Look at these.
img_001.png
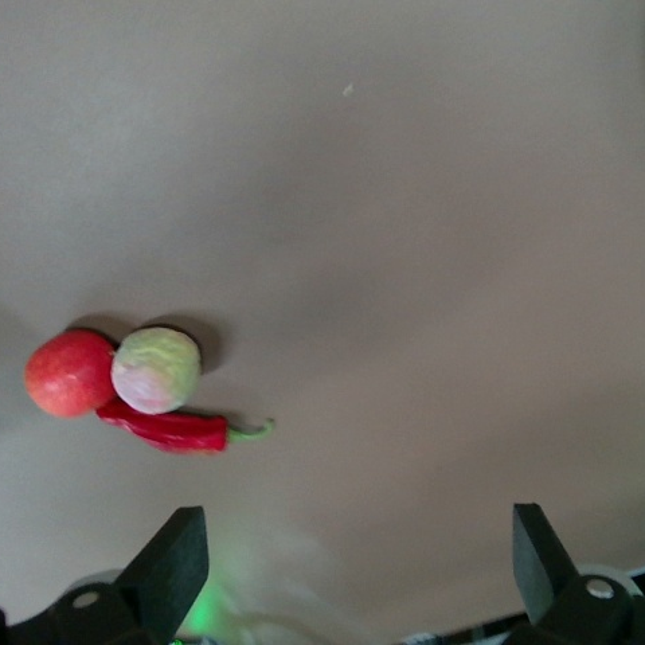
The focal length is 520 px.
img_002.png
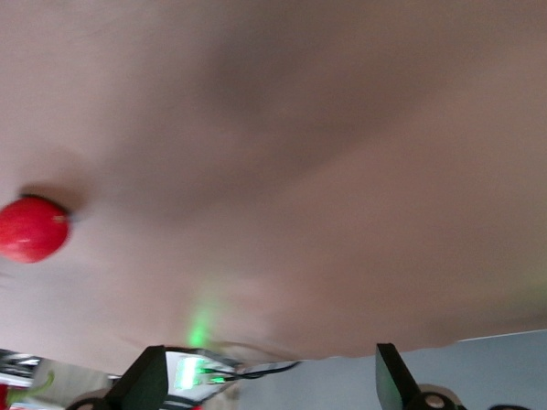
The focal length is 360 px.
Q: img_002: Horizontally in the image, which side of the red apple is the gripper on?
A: right
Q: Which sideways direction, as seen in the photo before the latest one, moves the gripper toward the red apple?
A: left
